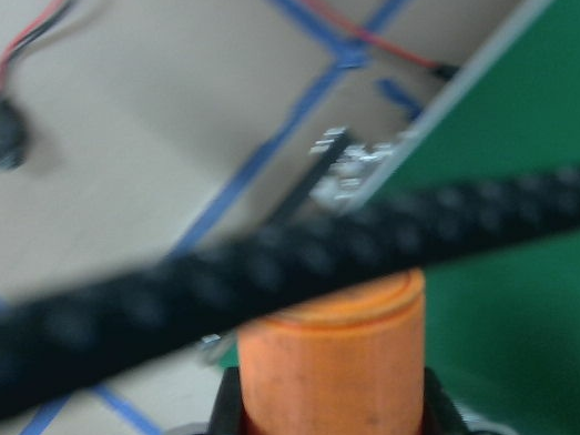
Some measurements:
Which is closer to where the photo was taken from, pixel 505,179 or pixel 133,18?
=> Pixel 505,179.
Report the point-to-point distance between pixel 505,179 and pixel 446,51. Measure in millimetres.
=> 97 millimeters.
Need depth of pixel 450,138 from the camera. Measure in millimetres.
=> 212 millimeters.
